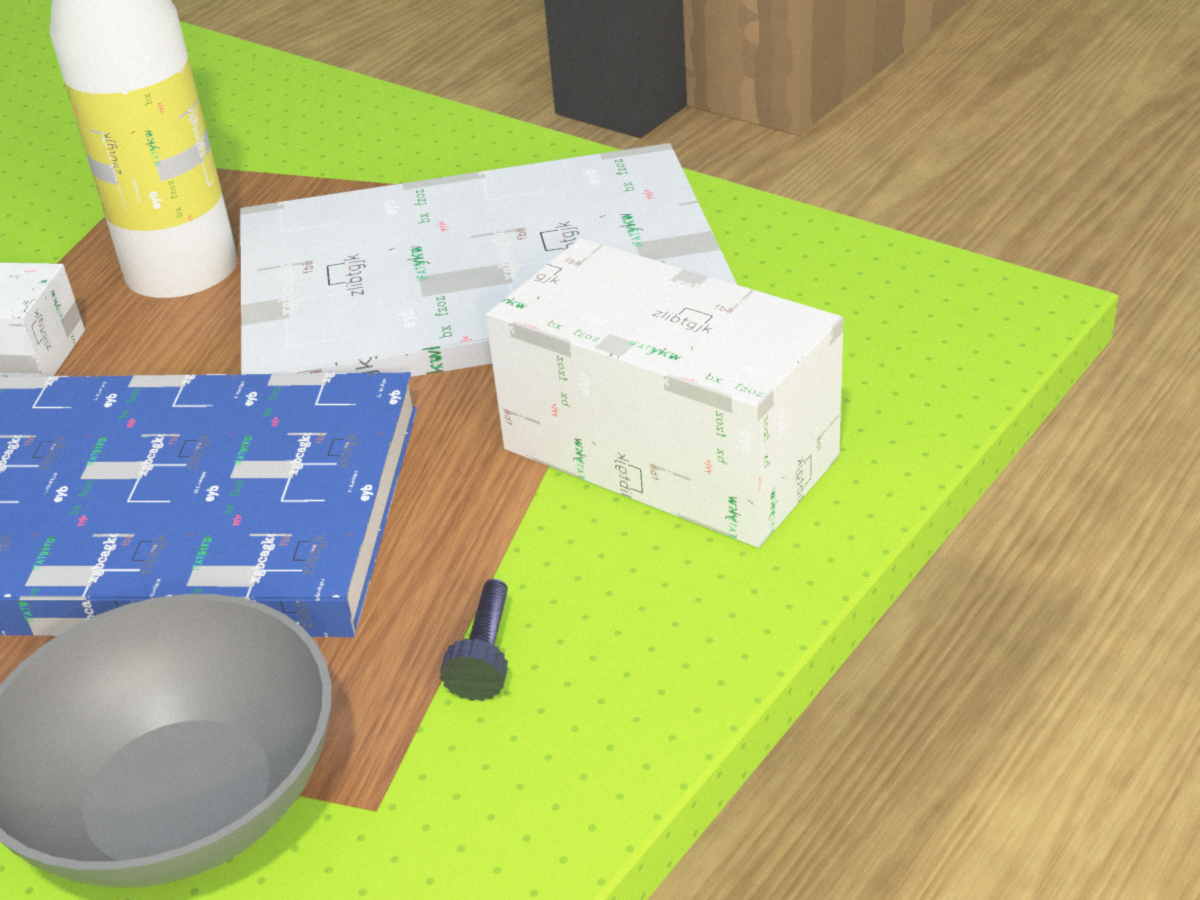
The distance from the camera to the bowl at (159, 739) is 0.576 metres.
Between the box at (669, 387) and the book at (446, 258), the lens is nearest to the box.
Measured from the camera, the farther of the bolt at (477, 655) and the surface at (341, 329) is the surface at (341, 329).
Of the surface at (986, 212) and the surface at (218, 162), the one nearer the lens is the surface at (218, 162).
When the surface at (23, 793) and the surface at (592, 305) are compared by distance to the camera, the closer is the surface at (23, 793).
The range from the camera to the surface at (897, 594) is 0.650 metres.
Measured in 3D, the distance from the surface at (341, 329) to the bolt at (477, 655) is 0.243 metres.
